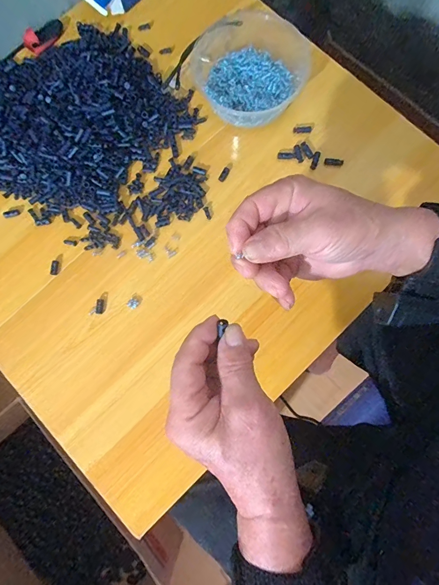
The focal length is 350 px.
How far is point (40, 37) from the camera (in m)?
0.468
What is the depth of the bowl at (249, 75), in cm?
45.2
